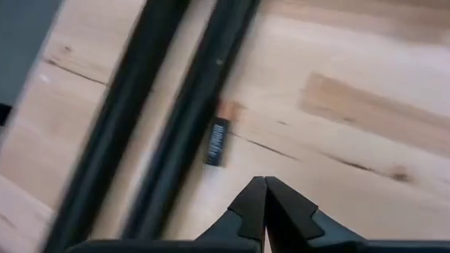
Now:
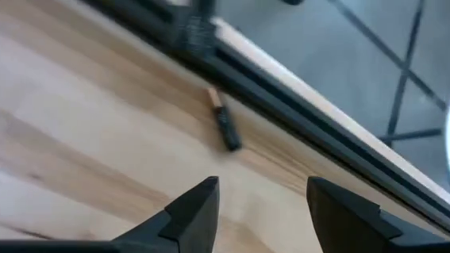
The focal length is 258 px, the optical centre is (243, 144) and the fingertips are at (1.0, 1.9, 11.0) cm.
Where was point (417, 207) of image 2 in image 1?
out of view
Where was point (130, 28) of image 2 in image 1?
out of view
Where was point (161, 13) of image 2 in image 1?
out of view
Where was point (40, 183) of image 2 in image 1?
[354, 125]
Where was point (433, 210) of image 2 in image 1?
out of view
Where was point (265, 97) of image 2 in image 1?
out of view
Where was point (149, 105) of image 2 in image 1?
[436, 39]
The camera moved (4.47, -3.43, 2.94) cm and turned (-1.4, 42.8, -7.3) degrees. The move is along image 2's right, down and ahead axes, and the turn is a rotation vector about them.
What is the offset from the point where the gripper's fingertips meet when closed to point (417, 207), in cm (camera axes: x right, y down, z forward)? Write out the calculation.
Match in image 1: out of view, so can't triangulate
Depth by eye: about 24.5 cm
Right of the camera: about 16.7 cm
Down from the camera: about 6.1 cm
From the fingertips = (right, down, depth) - fingertips = (16.7, 6.1, 24.5) - (1.0, 1.9, 11.0) = (15.7, 4.2, 13.5) cm
Between the fingers? no
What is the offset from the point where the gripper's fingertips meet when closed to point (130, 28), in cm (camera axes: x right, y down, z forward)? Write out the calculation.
Match in image 1: out of view, so can't triangulate
Depth by eye: about 14.8 cm
Right of the camera = (x - centre x) * depth / focal length = (130 - 243) * 14.8 / 258 = -6.5 cm
Down from the camera = (y - centre y) * depth / focal length = (28 - 144) * 14.8 / 258 = -6.7 cm
From the fingertips = (right, down, depth) - fingertips = (-6.5, -6.7, 14.8) - (1.0, 1.9, 11.0) = (-7.5, -8.6, 3.8) cm
Between the fingers? no
